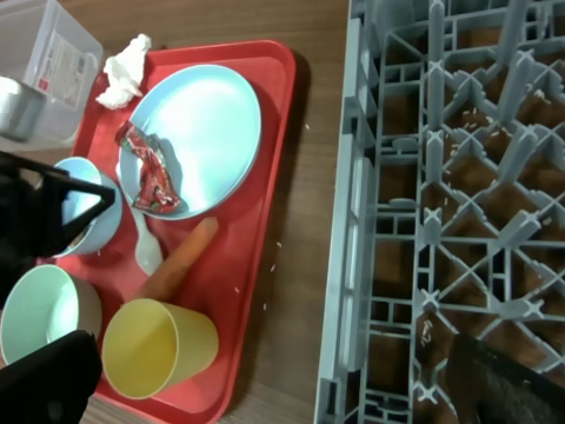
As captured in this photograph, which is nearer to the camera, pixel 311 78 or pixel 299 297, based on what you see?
pixel 299 297

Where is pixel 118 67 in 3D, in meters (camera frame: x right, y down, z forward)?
(-0.210, -0.185, 0.479)

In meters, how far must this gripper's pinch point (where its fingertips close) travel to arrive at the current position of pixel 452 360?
0.045

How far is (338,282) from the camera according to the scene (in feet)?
0.791

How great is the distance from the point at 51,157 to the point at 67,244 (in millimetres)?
291

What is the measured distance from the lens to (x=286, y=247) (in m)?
0.367

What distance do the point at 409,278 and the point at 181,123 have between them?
0.305 metres

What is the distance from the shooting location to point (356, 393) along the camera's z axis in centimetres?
29.2

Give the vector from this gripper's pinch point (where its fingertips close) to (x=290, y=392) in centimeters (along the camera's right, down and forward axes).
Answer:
(1.0, 12.3, 23.7)

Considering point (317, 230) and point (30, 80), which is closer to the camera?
point (317, 230)

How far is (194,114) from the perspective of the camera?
0.446m

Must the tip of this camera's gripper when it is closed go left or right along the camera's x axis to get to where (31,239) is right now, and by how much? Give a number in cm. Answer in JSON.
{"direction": "left", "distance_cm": 18.6}

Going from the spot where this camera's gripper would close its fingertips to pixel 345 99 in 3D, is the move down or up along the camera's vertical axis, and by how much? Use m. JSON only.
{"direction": "up", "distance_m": 0.114}

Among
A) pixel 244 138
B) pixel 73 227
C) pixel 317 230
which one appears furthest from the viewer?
pixel 244 138

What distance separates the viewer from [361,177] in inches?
11.30

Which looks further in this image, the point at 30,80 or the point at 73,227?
the point at 30,80

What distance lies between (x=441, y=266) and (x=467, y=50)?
0.188 m

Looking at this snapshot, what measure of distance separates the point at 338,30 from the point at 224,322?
1.067 ft

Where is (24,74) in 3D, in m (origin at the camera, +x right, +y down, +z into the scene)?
(-0.423, -0.225, 0.604)

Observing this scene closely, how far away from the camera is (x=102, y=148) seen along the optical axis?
19.41 inches

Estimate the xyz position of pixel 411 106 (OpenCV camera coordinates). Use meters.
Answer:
(0.118, -0.096, 0.352)

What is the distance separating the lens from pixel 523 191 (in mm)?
297

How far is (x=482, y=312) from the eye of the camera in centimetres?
29.2

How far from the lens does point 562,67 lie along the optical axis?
310 millimetres

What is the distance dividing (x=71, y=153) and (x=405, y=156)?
41.7 cm

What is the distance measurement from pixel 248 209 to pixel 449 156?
19.1 centimetres

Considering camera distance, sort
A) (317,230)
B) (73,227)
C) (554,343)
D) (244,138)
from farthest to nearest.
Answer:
1. (244,138)
2. (317,230)
3. (73,227)
4. (554,343)
